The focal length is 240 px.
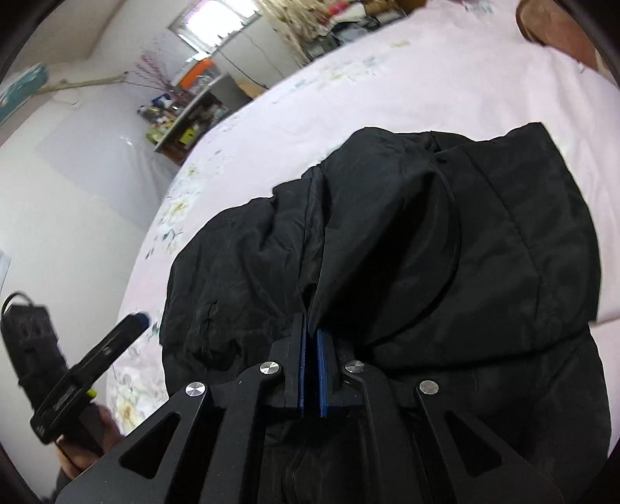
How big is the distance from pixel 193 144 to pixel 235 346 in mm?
1888

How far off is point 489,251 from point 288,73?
2009 mm

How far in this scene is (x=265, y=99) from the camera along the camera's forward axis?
809 millimetres

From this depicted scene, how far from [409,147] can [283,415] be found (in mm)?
172

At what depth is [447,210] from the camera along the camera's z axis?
0.116 meters

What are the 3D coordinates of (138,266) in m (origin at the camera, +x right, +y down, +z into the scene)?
(-0.513, 0.021, 0.595)

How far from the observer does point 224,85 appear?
4.320 feet

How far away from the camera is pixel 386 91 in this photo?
13.47 inches

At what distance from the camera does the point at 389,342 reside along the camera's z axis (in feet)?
0.372

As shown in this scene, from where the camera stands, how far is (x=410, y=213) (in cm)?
11.7

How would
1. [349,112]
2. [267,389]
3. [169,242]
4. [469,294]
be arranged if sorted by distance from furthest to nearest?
[169,242] > [349,112] > [469,294] > [267,389]

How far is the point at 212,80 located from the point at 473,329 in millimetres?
2000

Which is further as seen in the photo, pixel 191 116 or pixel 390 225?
pixel 191 116

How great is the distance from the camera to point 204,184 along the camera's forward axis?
2.032ft

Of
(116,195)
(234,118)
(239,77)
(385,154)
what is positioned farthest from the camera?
(239,77)

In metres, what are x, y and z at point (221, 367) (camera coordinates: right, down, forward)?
(-0.063, 0.078, 0.153)

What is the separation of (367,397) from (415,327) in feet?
0.205

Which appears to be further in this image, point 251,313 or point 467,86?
point 467,86

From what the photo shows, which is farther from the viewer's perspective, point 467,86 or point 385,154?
point 467,86

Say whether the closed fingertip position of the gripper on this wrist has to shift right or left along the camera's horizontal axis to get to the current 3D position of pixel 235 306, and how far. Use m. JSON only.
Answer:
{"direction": "left", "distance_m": 0.050}

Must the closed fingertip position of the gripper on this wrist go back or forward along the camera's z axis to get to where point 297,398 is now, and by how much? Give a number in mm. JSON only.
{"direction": "back", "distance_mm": 64}

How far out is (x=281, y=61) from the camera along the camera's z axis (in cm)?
136.6

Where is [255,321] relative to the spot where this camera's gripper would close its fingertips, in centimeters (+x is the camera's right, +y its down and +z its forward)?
(-3.5, 0.4, 2.1)

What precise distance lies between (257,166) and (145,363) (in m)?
0.480

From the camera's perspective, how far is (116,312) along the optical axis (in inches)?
39.49

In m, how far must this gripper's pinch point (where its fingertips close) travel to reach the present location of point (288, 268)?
0.043

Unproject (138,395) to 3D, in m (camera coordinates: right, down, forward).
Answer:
(-0.353, 0.283, 0.345)
